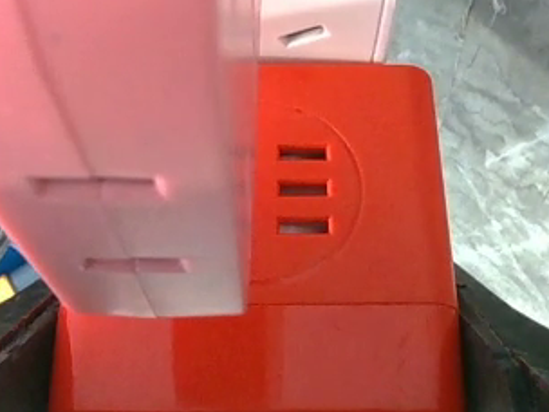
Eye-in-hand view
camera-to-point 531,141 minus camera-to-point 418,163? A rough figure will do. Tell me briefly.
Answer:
Around 3 in, I think.
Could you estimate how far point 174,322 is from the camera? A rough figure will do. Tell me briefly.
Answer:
Around 4 in.
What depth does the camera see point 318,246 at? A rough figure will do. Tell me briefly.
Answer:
It's about 4 in away.
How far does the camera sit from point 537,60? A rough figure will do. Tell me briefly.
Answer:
Depth: 7 in.
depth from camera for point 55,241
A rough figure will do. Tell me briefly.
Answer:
About 3 in from the camera.
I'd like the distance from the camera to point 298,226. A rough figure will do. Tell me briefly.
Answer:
Its depth is about 4 in.
